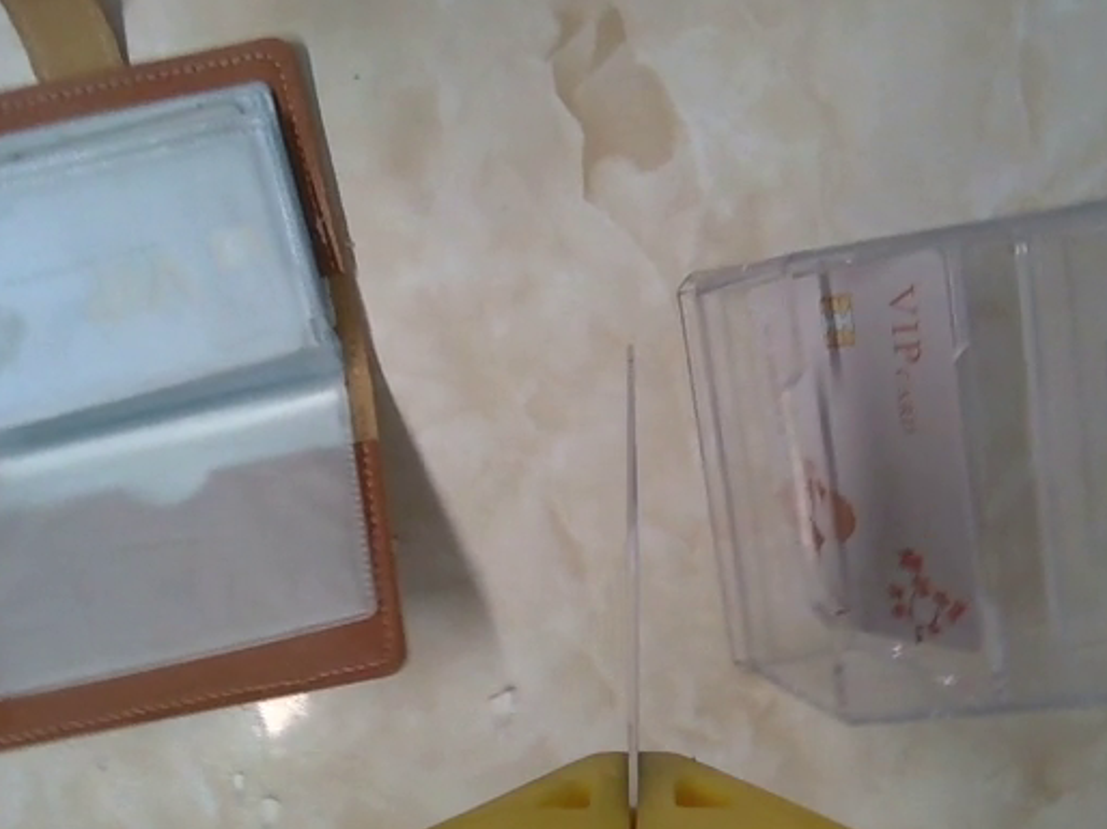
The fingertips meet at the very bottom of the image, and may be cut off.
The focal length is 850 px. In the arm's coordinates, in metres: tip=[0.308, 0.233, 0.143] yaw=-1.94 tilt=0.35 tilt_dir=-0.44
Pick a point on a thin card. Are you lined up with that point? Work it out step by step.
Thin card: pixel (632, 556)
Going straight down, the gripper lands at: (619, 560)
Offset right in the image ~ 0.004 m
Offset up in the image ~ 0.001 m
Image right, in the arm's axes = (cos(yaw), sin(yaw)) = (cos(-1.94), sin(-1.94)) = (-0.361, -0.933)
Image up, in the arm's axes = (-sin(yaw), cos(yaw)) = (0.933, -0.361)
Move = offset right * image right + offset up * image up = 0.004 * (-0.361, -0.933) + 0.001 * (0.933, -0.361) = (-0.001, -0.004) m
Goal = tip + move = (0.308, 0.233) + (-0.001, -0.004) = (0.307, 0.229) m
Length of the move = sqrt((-0.001)**2 + (-0.004)**2) = 0.004 m
Lined up (within 0.02 m)? 0.004 < 0.02, so yes
